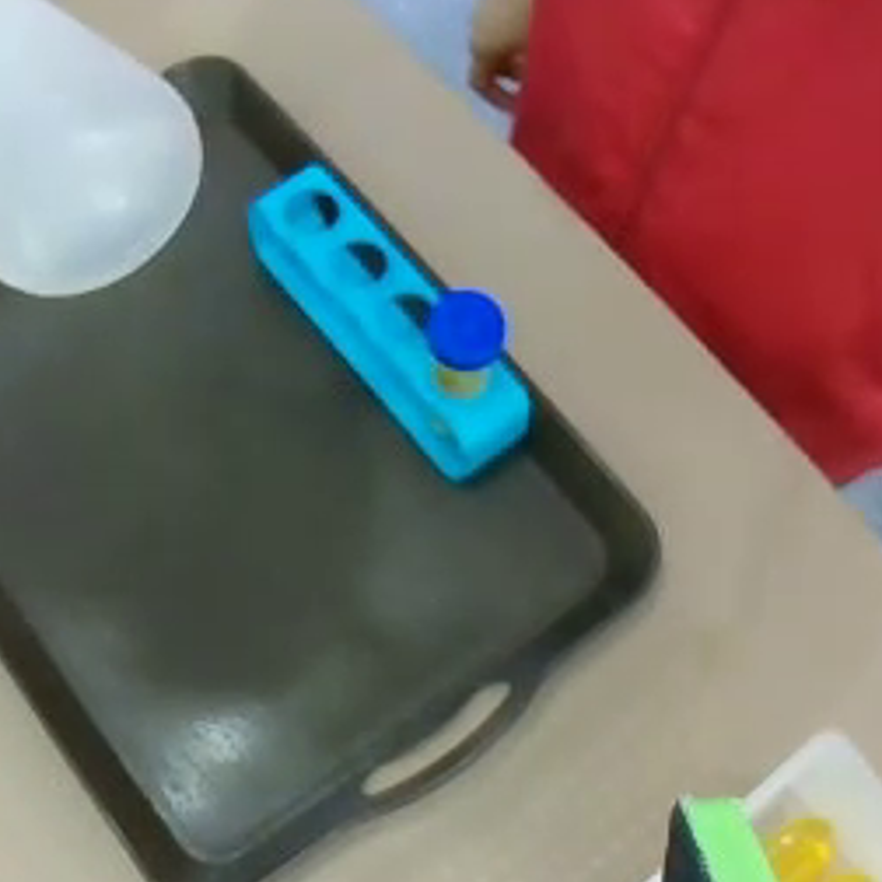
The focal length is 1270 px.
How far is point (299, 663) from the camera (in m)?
0.600
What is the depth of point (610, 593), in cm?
58.8
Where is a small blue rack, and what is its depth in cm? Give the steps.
Location: (369, 299)
Edge pixels: (345, 356), (432, 280)
Span in the image = √((432 - 345)² + (356 - 280)²) = 116 px
True span ≈ 5.8 cm
Depth = focal length × true span / span in the image = 1270 × 5.8 / 116 = 63.5 cm
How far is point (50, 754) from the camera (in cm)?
59.8
